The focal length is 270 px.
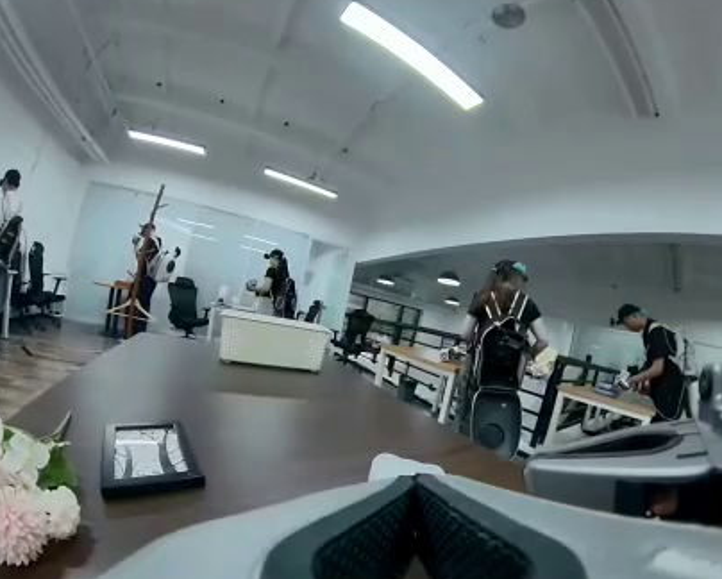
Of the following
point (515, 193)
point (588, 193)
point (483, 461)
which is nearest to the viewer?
point (483, 461)

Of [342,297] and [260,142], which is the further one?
[342,297]

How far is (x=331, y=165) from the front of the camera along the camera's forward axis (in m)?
4.984

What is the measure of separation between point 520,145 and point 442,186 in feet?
4.331

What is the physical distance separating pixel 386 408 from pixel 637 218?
97.88 inches

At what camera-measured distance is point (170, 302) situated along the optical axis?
384.6 cm

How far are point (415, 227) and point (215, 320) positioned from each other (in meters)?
3.283

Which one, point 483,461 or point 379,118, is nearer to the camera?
point 483,461

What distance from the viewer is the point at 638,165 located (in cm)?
155.6

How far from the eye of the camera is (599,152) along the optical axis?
1.900 m

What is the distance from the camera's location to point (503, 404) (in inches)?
50.89

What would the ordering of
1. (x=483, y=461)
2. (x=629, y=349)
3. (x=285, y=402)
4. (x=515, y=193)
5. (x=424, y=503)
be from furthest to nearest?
(x=629, y=349) > (x=515, y=193) > (x=285, y=402) > (x=483, y=461) > (x=424, y=503)

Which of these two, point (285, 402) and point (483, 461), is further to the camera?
point (285, 402)

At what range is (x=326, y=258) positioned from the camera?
19.212 feet

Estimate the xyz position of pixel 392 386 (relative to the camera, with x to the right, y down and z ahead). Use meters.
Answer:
(0.444, 1.468, 3.888)

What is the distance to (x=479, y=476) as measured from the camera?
0.335 m

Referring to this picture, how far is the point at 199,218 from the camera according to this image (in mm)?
4623

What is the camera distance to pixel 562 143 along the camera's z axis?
2270mm

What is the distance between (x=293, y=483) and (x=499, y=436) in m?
1.428

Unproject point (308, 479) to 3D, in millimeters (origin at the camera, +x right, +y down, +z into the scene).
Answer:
(-77, 237, 295)

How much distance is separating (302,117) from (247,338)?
4.263 meters

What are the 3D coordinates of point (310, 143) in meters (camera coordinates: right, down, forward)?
(-0.918, -2.495, 4.576)

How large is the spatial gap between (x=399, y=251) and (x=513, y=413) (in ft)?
11.521
